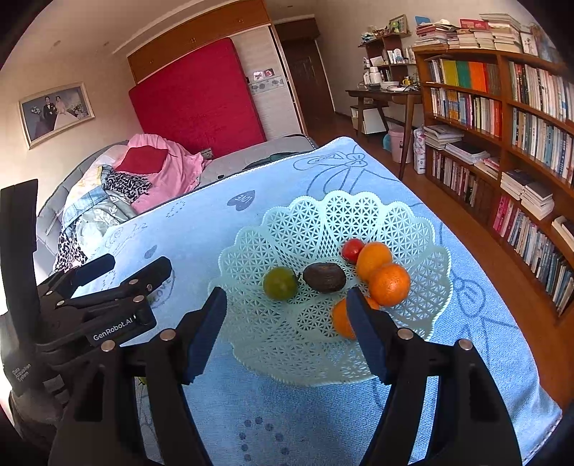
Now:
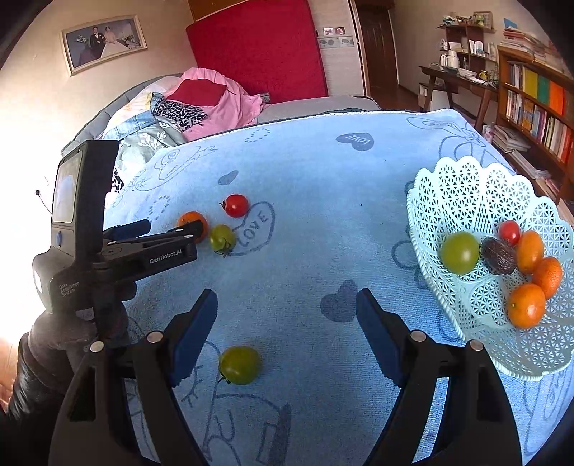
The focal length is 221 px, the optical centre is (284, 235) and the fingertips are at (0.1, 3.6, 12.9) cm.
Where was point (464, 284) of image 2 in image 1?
[292, 306]
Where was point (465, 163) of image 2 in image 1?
[298, 203]
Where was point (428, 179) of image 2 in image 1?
[254, 232]
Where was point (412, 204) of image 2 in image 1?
[228, 258]
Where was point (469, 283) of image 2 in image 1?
[297, 305]
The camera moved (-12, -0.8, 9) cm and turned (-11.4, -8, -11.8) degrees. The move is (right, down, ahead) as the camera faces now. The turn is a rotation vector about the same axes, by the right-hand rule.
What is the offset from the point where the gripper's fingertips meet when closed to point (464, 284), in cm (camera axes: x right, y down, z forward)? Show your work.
Same point in image 1: (292, 306)
Lens distortion: too large to triangulate
Depth by eye ~ 13.3 cm
Right of the camera ~ 14.8 cm
Down from the camera ~ 4.0 cm
Offset = (right, down, depth) - fingertips = (14.8, 4.0, 13.3) - (0.1, 3.6, 12.9) = (14.7, 0.4, 0.4) cm
Between the fingers? no
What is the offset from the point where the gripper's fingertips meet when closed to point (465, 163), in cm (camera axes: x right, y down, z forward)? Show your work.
Same point in image 1: (298, 203)
Lens distortion: too large to triangulate
Depth by eye ~ 16.1 cm
Right of the camera ~ 18.7 cm
Down from the camera ~ -7.4 cm
Offset = (right, down, depth) - fingertips = (18.7, -7.4, 16.1) - (0.1, 3.6, 12.9) = (18.6, -11.0, 3.2) cm
Between the fingers? no
